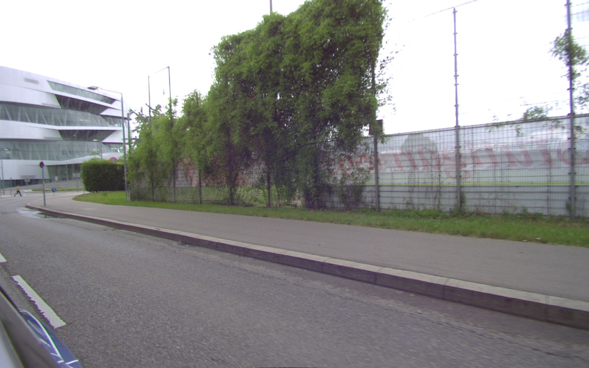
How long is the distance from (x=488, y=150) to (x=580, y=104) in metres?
2.13

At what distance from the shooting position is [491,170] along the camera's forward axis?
864 centimetres

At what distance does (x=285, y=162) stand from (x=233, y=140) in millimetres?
2437

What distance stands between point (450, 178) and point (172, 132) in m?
14.4

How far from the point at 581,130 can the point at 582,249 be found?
4.00 metres

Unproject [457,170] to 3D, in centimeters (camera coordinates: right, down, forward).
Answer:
(500, -35, 913)

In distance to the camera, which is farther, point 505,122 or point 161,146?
point 161,146

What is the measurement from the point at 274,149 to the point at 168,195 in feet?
29.4

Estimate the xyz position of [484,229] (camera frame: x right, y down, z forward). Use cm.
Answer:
(421, 98, 664)

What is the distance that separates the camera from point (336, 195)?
11.7 meters

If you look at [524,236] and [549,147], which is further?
[549,147]

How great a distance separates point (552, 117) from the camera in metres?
7.83

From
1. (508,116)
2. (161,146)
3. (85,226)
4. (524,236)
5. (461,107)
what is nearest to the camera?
(524,236)

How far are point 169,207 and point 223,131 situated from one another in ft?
18.0

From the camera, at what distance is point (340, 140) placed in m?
11.1

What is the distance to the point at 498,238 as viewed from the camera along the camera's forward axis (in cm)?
613

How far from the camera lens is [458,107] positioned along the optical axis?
29.6 feet

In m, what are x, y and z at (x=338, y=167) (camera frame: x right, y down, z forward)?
(1.83, -0.57, 11.60)

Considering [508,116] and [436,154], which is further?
[436,154]

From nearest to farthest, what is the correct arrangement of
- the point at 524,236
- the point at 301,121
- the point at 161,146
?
the point at 524,236 < the point at 301,121 < the point at 161,146

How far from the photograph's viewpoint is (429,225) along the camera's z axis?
297 inches

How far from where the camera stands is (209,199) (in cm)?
1655

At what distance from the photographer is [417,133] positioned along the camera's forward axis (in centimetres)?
978
